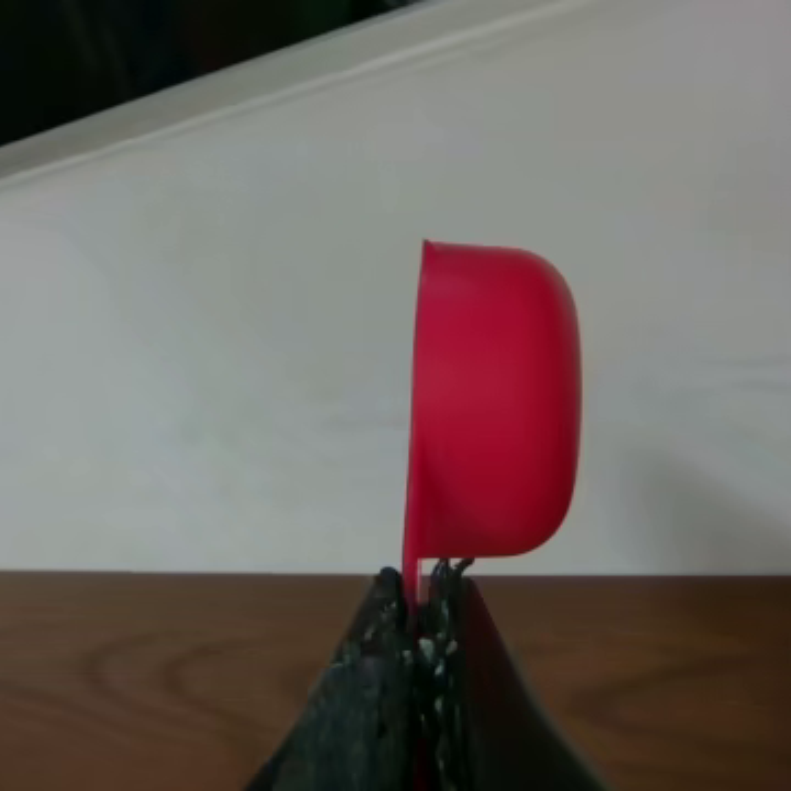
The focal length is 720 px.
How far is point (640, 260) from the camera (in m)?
0.385
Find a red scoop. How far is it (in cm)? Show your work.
Pixel: (493, 449)
Opposite edges: (412, 421), (577, 429)
Span in pixels = sqrt((577 - 412)^2 + (429 - 421)^2) = 165 px
Actual span ≈ 2.2 cm
Distance from the camera = focal length * actual span / span in pixels = 720 * 2.2 / 165 = 9.6 cm
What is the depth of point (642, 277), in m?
0.389
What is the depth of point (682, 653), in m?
0.424
